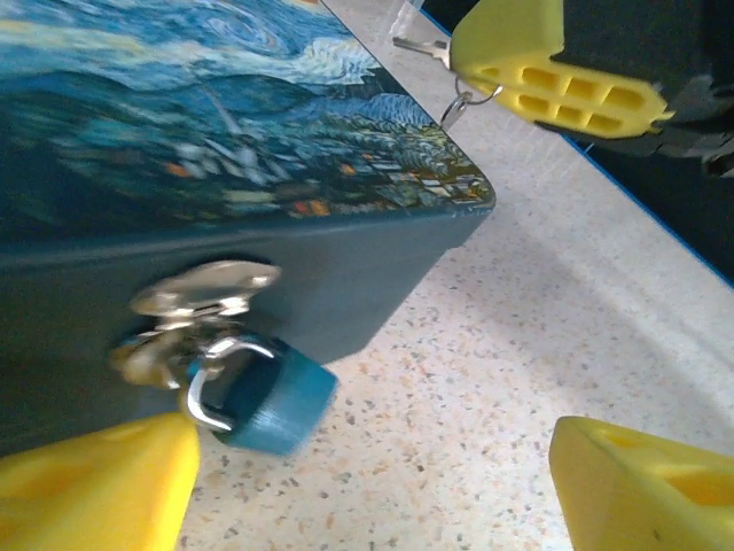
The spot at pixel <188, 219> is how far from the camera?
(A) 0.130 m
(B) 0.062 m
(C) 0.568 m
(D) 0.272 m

B

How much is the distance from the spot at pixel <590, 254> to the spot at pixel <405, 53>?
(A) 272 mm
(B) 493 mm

A

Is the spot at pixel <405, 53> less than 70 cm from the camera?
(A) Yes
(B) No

A

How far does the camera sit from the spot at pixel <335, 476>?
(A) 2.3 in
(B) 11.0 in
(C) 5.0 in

C

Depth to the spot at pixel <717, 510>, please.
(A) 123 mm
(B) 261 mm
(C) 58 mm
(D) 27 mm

C

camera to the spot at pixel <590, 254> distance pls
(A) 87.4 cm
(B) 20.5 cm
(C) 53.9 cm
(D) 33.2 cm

D

